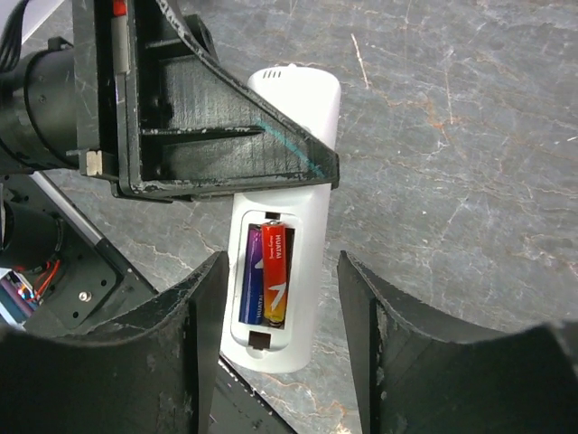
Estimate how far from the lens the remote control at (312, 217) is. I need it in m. 0.156 meters.
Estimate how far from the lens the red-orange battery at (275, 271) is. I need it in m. 0.152 meters.
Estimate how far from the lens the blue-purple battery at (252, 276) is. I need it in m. 0.155 meters.
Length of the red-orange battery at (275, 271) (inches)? 1.8 inches.
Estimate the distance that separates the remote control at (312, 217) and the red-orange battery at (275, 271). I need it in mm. 28 millimeters.
